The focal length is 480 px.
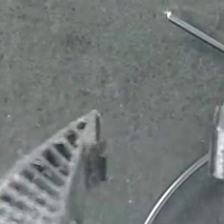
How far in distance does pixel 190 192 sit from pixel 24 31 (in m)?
0.105

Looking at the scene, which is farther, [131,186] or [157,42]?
[157,42]

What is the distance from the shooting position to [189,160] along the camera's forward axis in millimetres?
188

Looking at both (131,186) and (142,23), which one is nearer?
(131,186)

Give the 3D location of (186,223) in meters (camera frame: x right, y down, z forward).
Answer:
(0.028, 0.041, 0.179)

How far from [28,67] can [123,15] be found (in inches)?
1.94

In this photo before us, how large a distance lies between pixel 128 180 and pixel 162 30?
7.0 centimetres

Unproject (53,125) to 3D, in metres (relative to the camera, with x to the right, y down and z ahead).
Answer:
(-0.024, 0.005, 0.202)

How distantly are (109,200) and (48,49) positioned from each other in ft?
0.242

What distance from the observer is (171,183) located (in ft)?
0.609

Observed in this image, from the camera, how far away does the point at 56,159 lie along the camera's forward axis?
0.376 feet

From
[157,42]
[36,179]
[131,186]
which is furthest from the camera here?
[157,42]

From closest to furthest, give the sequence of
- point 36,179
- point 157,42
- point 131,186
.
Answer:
point 36,179 < point 131,186 < point 157,42

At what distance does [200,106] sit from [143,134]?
26mm

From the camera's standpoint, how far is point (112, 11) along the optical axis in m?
0.221

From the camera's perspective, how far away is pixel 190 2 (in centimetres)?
21.7

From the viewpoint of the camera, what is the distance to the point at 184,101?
0.198 m

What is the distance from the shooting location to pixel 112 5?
0.728 feet

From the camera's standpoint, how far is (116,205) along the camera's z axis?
18.5 centimetres

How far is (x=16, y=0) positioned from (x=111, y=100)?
2.82 inches

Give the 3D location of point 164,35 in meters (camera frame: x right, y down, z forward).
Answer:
(0.024, -0.035, 0.212)

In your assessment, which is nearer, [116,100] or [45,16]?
[116,100]

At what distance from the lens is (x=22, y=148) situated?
0.653 feet
